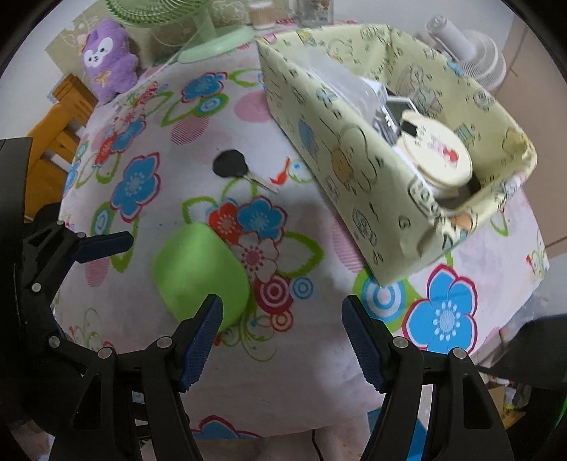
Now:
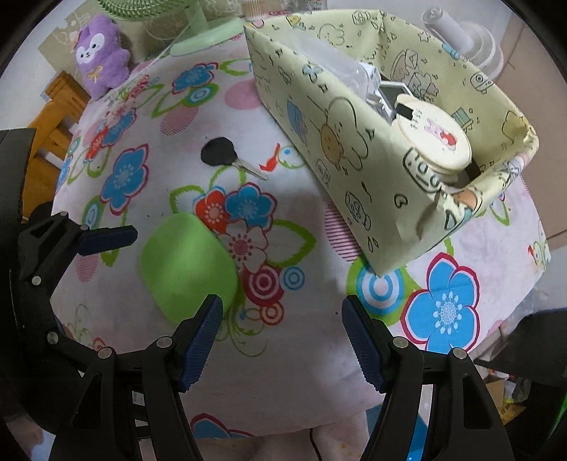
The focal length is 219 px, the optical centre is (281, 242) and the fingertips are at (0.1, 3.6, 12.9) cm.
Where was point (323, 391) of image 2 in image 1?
[327, 393]
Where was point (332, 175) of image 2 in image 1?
[341, 192]
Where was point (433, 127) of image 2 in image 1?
[436, 144]
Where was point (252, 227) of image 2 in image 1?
[263, 239]
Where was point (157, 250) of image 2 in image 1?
[169, 258]
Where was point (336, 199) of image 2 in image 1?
[344, 215]
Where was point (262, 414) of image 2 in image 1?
[269, 416]
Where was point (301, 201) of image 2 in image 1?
[310, 214]
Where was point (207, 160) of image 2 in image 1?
[219, 172]
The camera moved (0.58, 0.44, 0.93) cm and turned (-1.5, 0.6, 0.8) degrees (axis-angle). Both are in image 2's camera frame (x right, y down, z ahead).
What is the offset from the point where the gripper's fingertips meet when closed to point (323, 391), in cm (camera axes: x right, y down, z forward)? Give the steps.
Match in image 1: (327, 393)
Lens distortion: too large to triangulate
Depth ≈ 12.8 cm
Right of the camera ≈ 3.0 cm
Down from the camera ≈ 10.6 cm
Offset = (right, down, depth) - fingertips = (3.0, 10.6, 12.8) - (0.1, 3.6, 12.9) = (2.9, 7.0, -0.1) cm
Would closing now pinch that exact spot? no
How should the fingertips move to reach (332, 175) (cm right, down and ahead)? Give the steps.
Match in image 1: (341, 192)
Lens distortion: too large to triangulate
Depth ≈ 12.0 cm
Right of the camera ≈ 3.0 cm
Down from the camera ≈ -3.9 cm
Offset = (right, down, depth) - fingertips = (3.0, -3.9, 12.0) - (0.1, 3.6, 12.9) = (2.9, -7.5, -0.9) cm
Would closing now pinch that exact spot? no
